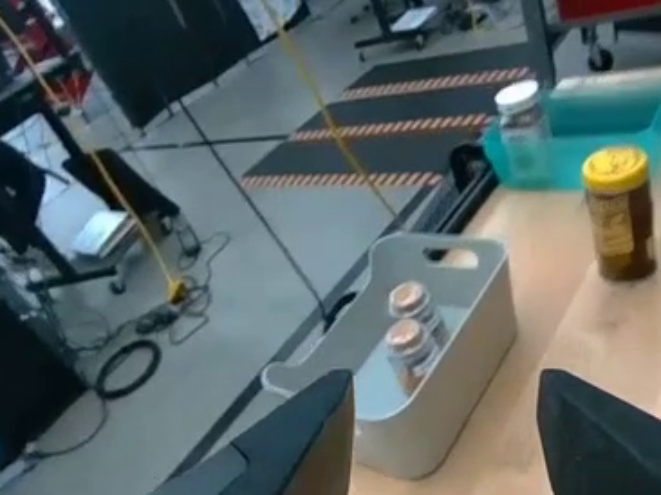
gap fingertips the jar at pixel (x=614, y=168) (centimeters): 39.9
